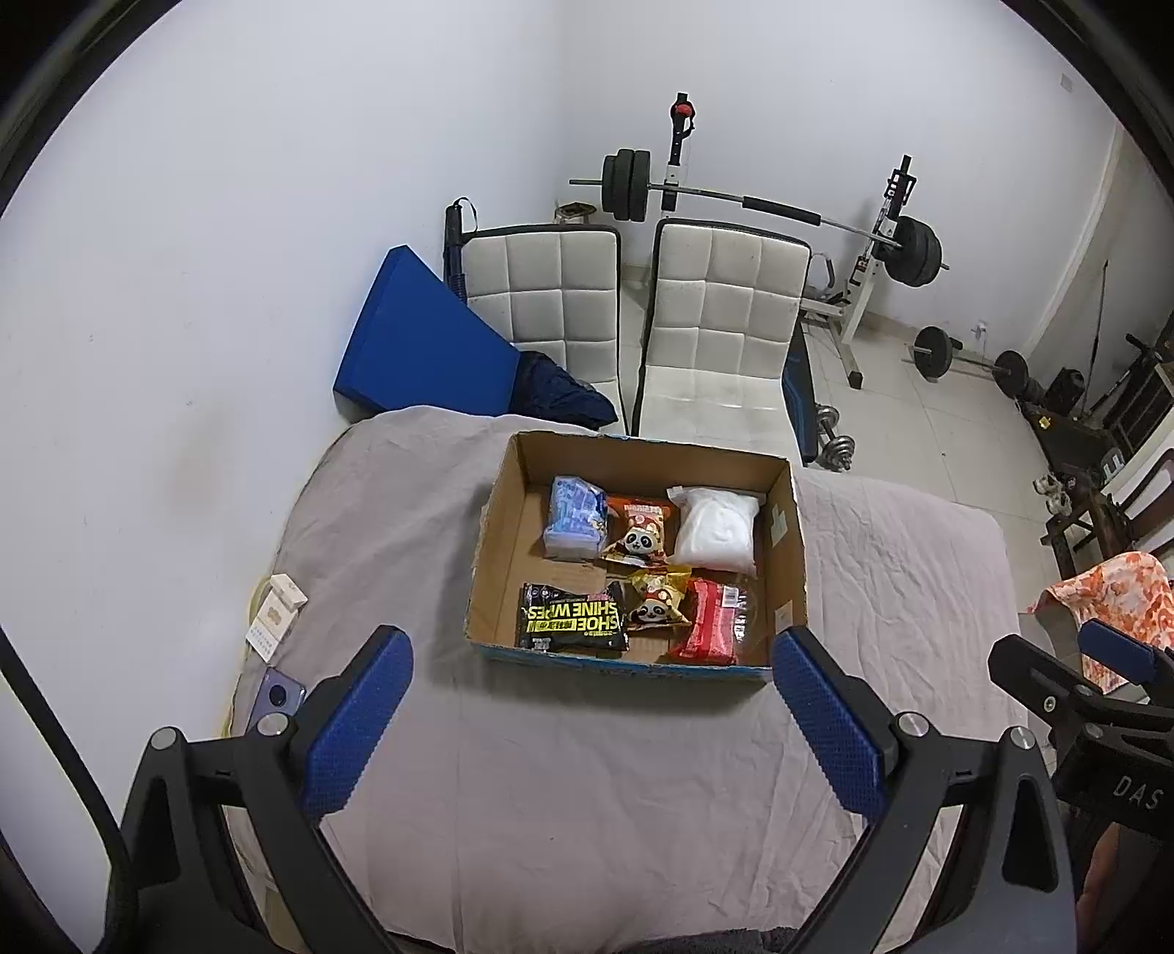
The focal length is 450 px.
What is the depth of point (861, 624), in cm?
49.7
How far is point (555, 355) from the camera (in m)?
1.106
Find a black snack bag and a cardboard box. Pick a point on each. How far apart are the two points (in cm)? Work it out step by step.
Black snack bag: pixel (556, 617), depth: about 49.1 cm
Cardboard box: pixel (621, 465), depth: about 54.9 cm
Difference in the image plane: about 18.9 cm
Depth difference = 54.9 - 49.1 = 5.8 cm
Total distance = sqrt(difference in the image plane^2 + depth difference^2) = sqrt(18.9^2 + 5.8^2) = 19.8 cm
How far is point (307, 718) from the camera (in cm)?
6.9
